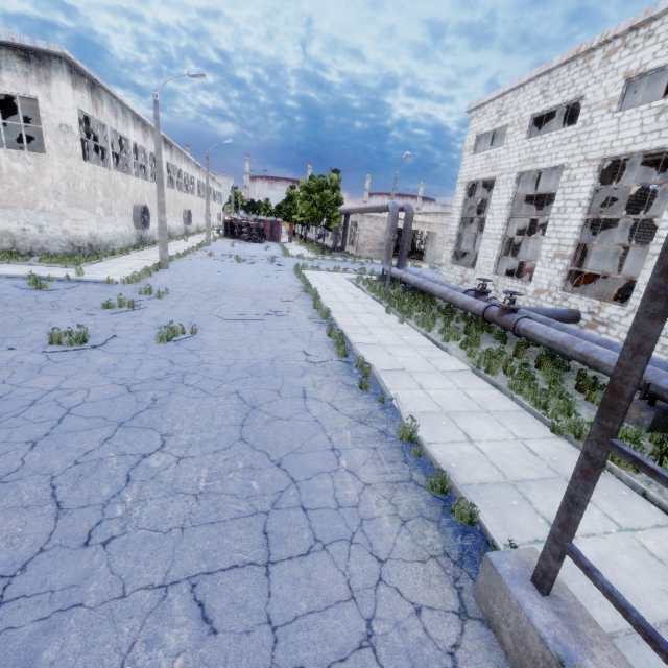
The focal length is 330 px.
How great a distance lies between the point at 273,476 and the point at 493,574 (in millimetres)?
2867

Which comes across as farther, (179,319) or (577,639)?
(179,319)

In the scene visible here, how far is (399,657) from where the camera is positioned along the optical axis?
9.49 ft

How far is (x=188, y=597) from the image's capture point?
3.17m

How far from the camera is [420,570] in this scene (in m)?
3.66

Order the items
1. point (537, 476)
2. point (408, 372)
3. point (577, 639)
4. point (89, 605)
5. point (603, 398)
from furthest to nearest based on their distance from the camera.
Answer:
1. point (408, 372)
2. point (537, 476)
3. point (89, 605)
4. point (577, 639)
5. point (603, 398)

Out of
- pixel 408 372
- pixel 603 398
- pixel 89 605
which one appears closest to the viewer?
pixel 603 398

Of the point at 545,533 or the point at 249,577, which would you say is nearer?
the point at 249,577

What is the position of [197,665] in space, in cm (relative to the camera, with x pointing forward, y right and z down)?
(270, -110, 268)

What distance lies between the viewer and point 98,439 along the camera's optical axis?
16.8 ft

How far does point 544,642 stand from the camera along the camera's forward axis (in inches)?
102

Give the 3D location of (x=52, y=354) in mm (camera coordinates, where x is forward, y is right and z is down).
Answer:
(7680, -6468, 468)

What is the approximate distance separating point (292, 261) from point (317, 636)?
28738mm

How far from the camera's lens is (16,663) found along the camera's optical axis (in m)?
2.60

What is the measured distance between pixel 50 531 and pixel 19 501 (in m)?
0.73

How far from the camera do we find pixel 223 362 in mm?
8211

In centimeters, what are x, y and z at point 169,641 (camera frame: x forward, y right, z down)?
(283, -139, 260)

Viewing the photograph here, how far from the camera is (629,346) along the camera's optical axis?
230 centimetres

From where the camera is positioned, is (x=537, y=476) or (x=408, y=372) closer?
(x=537, y=476)

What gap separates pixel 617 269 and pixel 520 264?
898 cm

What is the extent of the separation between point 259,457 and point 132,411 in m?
2.59

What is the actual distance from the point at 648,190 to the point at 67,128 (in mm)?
37914

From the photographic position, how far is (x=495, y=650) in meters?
3.01
